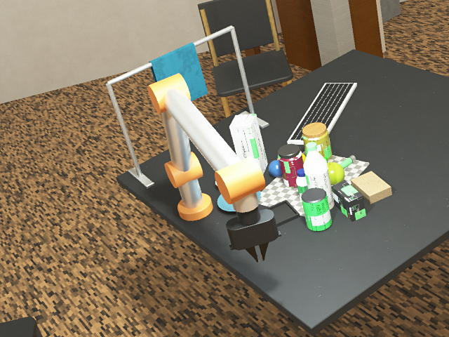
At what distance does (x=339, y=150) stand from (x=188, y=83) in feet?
1.887

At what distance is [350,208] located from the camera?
207.5 cm

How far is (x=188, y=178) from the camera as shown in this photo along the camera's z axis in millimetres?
2221

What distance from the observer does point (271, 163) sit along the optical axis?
2373 mm

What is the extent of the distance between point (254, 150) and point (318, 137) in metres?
0.212

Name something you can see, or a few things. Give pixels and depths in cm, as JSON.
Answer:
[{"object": "ball", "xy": [275, 168], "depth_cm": 235.4}, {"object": "jar", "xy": [290, 163], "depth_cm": 226.0}]

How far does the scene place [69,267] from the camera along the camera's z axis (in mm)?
3751

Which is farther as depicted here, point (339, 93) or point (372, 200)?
point (339, 93)

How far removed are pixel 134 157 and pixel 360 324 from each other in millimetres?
1185

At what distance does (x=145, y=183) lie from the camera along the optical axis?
252.8cm

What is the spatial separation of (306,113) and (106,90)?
319.0cm

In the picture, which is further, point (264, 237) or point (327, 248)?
point (327, 248)

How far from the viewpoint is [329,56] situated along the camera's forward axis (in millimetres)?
3792

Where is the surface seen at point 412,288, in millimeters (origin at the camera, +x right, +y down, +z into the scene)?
(799, 508, 3054)

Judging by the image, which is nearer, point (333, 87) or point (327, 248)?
point (327, 248)

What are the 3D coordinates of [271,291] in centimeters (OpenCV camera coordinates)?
(12.7, 33.0, 193.0)

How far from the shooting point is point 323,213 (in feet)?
6.776

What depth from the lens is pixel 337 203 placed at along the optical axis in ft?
7.085
